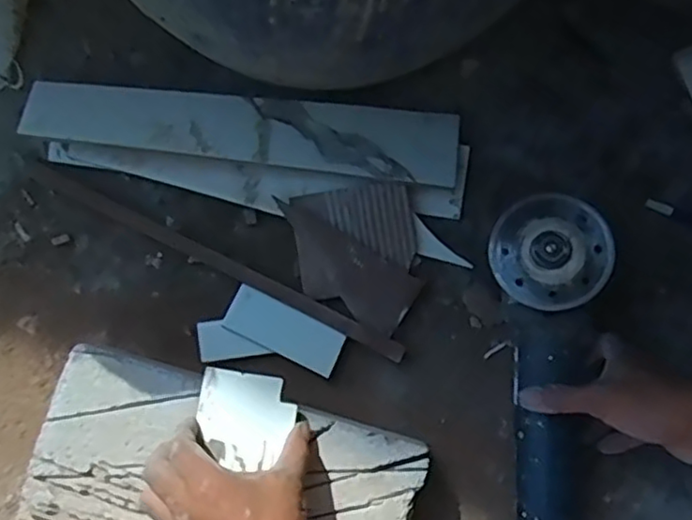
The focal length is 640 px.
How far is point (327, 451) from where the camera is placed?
0.501 meters

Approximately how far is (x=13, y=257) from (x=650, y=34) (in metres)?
0.648

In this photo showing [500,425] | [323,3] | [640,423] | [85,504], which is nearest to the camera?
[323,3]

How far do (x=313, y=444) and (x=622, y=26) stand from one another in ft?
1.566

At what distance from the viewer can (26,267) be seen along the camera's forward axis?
61.7 cm

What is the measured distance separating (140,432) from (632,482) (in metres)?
0.416

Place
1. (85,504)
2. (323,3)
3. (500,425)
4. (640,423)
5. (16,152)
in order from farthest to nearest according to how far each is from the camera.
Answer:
(16,152), (500,425), (85,504), (640,423), (323,3)

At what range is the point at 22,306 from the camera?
1.996ft

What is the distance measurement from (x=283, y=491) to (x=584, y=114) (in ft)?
1.457

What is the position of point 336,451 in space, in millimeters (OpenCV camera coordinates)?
(-8, 151, 502)

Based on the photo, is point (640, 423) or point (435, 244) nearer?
point (640, 423)

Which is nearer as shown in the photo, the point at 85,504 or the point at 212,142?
the point at 85,504

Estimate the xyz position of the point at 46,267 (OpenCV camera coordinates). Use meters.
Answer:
(-0.289, 0.008, 0.616)

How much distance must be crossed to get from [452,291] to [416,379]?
8.7cm

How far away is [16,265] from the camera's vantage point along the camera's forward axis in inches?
24.30

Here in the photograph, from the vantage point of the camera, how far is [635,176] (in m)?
0.608

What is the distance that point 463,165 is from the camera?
601mm

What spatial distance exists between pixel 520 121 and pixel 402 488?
35.5cm

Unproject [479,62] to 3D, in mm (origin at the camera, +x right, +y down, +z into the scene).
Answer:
(128, -189, 612)

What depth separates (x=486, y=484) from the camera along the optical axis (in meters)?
0.562

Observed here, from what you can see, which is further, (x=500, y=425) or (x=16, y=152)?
(x=16, y=152)

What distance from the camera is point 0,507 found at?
57.5 cm

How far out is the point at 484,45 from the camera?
0.612 meters
